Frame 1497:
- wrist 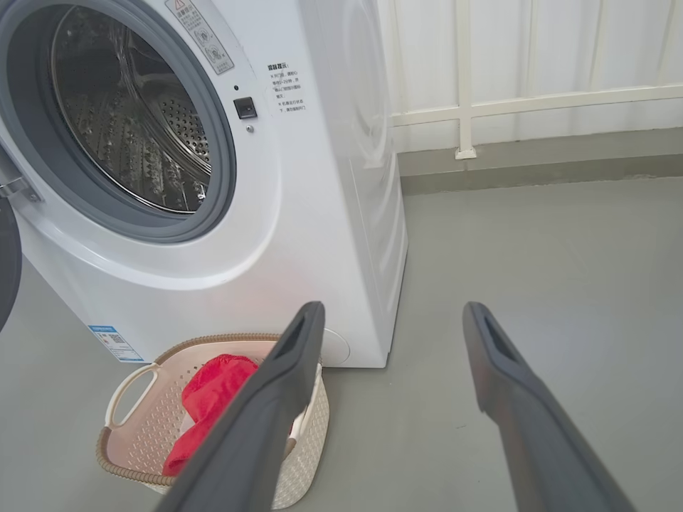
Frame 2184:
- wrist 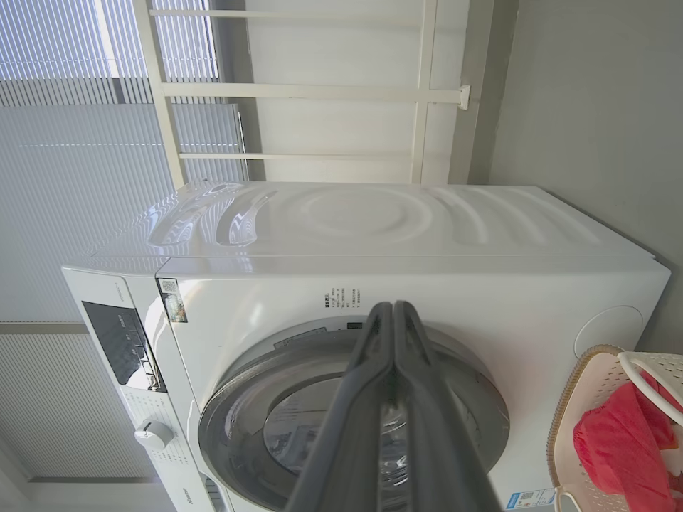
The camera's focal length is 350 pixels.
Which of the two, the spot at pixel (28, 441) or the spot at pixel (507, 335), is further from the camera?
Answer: the spot at pixel (28, 441)
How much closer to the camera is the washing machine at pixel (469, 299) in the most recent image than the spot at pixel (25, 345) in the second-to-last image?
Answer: 52.0 cm
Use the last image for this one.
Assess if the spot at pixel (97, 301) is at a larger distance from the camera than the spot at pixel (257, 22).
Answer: no
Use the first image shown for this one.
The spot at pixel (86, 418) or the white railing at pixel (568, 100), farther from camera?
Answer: the white railing at pixel (568, 100)
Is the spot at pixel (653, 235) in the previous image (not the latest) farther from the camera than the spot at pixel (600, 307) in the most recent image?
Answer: yes
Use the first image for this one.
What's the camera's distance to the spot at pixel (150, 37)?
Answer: 37.0 cm
